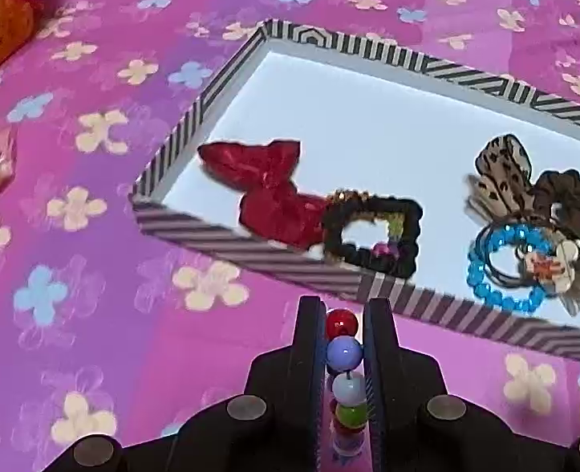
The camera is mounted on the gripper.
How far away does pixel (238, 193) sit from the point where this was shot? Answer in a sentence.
In this image, the depth of pixel (238, 193) is roughly 33.6 centimetres.
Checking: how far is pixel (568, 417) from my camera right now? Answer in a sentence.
The camera sees pixel (568, 417) at a depth of 24.4 centimetres.
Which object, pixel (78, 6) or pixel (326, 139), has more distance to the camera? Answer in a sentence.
Of pixel (78, 6) and pixel (326, 139), the one with the larger depth is pixel (78, 6).
